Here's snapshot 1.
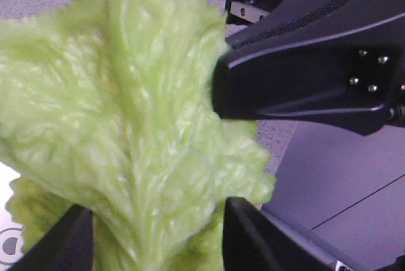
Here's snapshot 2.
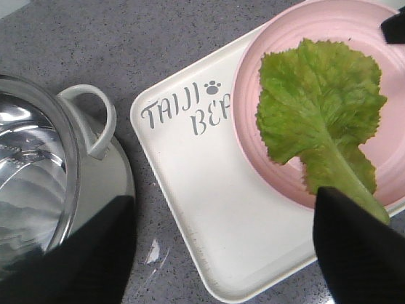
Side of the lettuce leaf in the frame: right.
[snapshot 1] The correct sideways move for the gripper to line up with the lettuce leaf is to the left.
